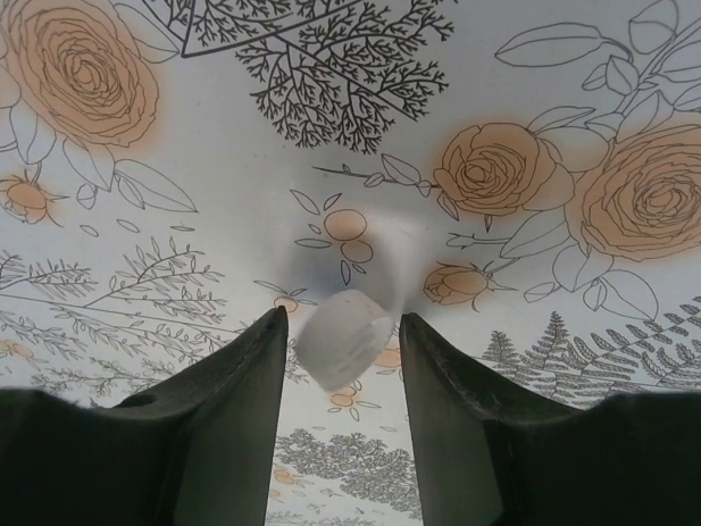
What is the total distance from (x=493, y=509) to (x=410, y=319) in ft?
0.245

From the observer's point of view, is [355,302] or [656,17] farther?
[355,302]

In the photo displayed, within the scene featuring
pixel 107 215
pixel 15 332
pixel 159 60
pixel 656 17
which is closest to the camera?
pixel 656 17

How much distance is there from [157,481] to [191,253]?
101 millimetres

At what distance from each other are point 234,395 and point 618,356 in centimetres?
12.9

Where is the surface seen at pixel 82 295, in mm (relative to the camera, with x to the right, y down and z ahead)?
(-104, 13, 172)

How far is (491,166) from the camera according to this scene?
0.111 metres

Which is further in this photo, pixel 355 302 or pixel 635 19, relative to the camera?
pixel 355 302

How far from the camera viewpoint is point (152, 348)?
18.7 cm

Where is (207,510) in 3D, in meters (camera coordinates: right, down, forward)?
(-0.023, 0.039, 0.070)

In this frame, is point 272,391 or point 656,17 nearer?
point 656,17

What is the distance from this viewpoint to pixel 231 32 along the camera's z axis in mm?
100

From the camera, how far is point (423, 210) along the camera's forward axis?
0.403ft

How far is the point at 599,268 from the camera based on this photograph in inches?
4.97

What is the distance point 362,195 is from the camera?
0.403 feet

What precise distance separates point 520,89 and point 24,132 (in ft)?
0.439

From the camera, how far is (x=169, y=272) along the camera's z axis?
0.507 ft

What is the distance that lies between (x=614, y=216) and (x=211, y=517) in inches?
4.48

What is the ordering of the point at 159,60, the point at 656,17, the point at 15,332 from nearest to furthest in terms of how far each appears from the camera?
the point at 656,17, the point at 159,60, the point at 15,332

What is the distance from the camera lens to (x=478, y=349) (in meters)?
0.156

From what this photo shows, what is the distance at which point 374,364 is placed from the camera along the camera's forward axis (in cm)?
17.1

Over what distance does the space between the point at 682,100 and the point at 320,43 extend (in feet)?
0.258

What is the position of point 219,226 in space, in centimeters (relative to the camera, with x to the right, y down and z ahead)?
(-4.0, -1.1, 13.8)
